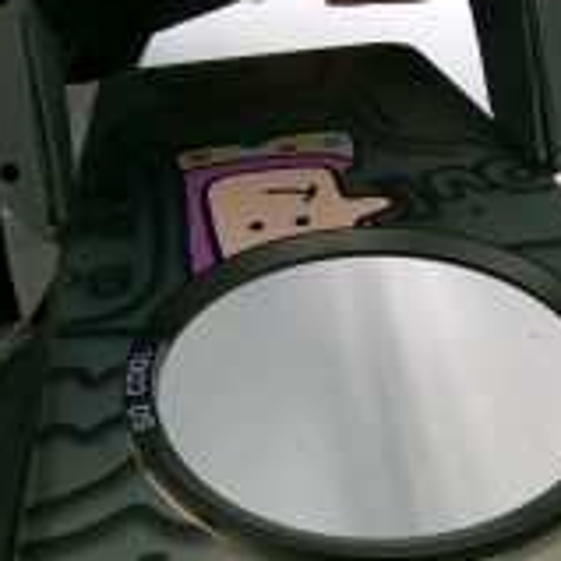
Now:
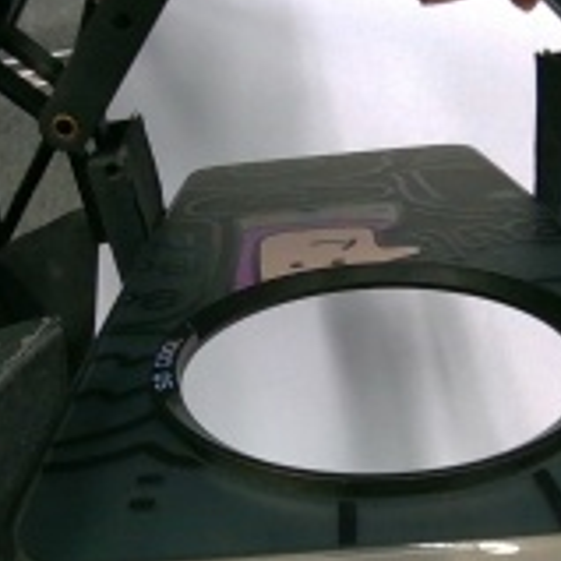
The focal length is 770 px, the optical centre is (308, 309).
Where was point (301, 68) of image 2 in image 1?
hidden
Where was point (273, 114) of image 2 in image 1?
hidden
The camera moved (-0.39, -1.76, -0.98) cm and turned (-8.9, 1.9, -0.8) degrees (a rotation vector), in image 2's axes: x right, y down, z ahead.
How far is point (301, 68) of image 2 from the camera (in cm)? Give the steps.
In image 1: hidden, so can't triangulate
Estimated depth ~ 31.5 cm
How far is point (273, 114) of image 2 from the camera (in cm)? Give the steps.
In image 1: hidden, so can't triangulate
Estimated depth ~ 30.1 cm
